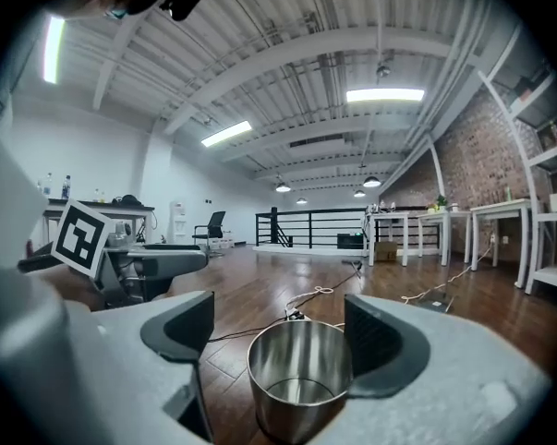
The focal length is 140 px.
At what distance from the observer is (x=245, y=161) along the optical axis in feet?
15.049

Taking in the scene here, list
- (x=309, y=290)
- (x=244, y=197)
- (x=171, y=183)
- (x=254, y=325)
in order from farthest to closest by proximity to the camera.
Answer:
(x=244, y=197) > (x=171, y=183) > (x=309, y=290) > (x=254, y=325)

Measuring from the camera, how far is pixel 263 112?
8.101ft

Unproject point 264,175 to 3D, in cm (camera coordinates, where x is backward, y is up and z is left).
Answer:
(-533.8, 184.5, 54.7)

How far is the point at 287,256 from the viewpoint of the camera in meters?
2.807

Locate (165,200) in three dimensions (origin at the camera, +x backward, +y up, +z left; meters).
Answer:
(-2.523, 0.479, 2.435)

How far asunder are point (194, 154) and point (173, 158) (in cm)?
65.6

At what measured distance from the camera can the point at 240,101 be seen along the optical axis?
2126 mm

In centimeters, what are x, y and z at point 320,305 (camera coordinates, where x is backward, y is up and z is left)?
(-88.0, -58.8, -30.2)

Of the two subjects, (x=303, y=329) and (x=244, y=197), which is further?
(x=244, y=197)

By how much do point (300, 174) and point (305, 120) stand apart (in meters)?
3.088

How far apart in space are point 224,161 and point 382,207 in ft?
13.623

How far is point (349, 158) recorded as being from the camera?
4113mm

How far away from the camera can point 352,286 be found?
1.144 m

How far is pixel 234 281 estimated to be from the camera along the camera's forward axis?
4.480 ft

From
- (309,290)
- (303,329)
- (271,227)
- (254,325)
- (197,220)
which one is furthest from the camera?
(271,227)

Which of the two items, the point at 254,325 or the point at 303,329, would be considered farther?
the point at 254,325

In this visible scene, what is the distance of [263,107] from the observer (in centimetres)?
234.4

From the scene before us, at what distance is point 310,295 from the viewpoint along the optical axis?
1.032m

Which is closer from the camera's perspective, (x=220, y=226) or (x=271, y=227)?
(x=220, y=226)

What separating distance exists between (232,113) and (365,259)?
3.856m

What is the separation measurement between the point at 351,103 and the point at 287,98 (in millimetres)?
1279

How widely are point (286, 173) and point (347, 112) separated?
293.6 centimetres
